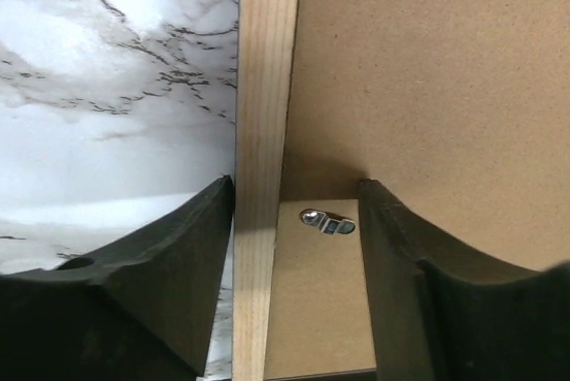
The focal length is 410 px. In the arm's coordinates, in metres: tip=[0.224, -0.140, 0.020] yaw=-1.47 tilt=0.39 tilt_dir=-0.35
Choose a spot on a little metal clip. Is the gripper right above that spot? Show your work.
Little metal clip: at (328, 222)
Going straight down, the gripper lands at: (296, 181)
Error right in the picture ≈ 0.012 m
Error up in the picture ≈ -0.023 m
Picture right, in the arm's axes = (cos(yaw), sin(yaw)) = (cos(-1.47), sin(-1.47)) = (0.101, -0.995)
Picture up, in the arm's axes = (-sin(yaw), cos(yaw)) = (0.995, 0.101)
Move = error right × picture right + error up × picture up = 0.012 × (0.101, -0.995) + (-0.023) × (0.995, 0.101) = (-0.022, -0.014) m
Goal = tip + move = (0.224, -0.140) + (-0.022, -0.014) = (0.202, -0.154) m
Length of the move = √((-0.022)² + (-0.014)²) = 0.026 m
Lined up (within 0.02 m)? 0.026 ≥ 0.02, so no
